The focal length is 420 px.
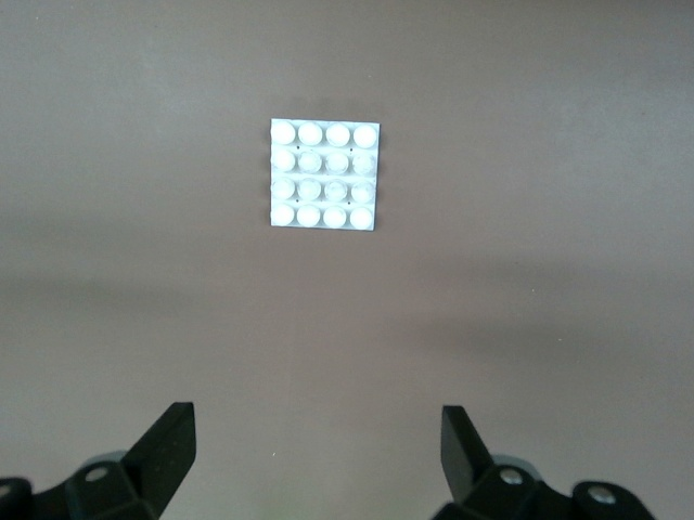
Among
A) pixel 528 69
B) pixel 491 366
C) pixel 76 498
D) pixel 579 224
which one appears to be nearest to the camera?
pixel 76 498

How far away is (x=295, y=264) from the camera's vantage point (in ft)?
1.761

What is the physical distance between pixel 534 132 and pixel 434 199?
0.457 feet

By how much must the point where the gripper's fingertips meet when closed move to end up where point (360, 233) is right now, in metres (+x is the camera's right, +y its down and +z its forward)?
(0.024, -0.095, 0.362)

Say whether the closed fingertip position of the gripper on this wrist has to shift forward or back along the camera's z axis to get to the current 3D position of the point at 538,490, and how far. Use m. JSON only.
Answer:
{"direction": "back", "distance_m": 0.056}

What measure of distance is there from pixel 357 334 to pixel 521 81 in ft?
1.195

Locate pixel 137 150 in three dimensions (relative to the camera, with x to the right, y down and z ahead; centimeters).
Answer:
(-26.0, -13.7, 51.0)

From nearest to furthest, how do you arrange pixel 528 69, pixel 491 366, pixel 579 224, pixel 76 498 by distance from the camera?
pixel 76 498
pixel 528 69
pixel 579 224
pixel 491 366

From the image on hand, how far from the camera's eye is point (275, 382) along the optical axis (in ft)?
1.881

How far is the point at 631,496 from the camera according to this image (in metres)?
0.109

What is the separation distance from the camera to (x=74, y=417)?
59.4cm

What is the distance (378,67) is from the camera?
0.482 m

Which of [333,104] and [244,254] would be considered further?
[244,254]

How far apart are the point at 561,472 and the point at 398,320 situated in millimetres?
329

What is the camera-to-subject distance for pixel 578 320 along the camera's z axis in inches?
21.31

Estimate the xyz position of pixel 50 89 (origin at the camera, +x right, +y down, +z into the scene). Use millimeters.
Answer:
(-358, -206, 497)

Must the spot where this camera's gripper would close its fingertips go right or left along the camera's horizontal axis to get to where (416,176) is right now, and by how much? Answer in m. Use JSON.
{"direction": "right", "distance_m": 0.092}

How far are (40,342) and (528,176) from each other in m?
0.678

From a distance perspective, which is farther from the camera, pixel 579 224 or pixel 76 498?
pixel 579 224

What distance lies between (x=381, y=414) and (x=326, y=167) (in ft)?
1.118

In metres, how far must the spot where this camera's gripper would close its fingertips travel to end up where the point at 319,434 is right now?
0.465

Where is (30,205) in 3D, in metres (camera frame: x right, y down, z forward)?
(-0.405, -0.072, 0.528)

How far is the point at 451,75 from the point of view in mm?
481

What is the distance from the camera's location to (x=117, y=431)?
597mm

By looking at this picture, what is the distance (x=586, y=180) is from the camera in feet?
1.648

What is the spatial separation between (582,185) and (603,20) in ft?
0.599
